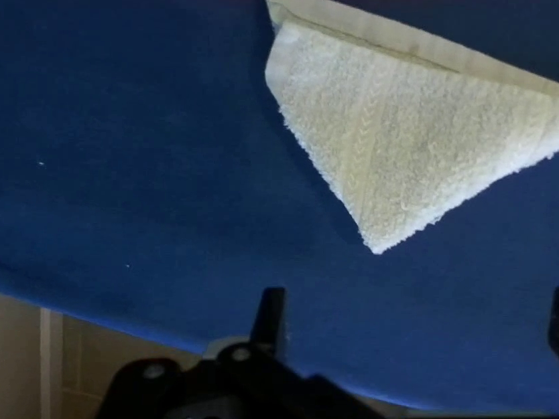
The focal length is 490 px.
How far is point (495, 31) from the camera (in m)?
0.290
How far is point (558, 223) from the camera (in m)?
0.331
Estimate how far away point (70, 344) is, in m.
1.433
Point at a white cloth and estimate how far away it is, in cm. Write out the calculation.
Pixel: (419, 119)
Edges: (383, 251), (450, 42)
Size in pixels = sqrt((450 - 383)^2 + (251 - 42)^2) = 219 px
Physical size: about 13.8 cm
Depth = focal length * physical size / size in pixels = 490 * 13.8 / 219 = 30.9 cm
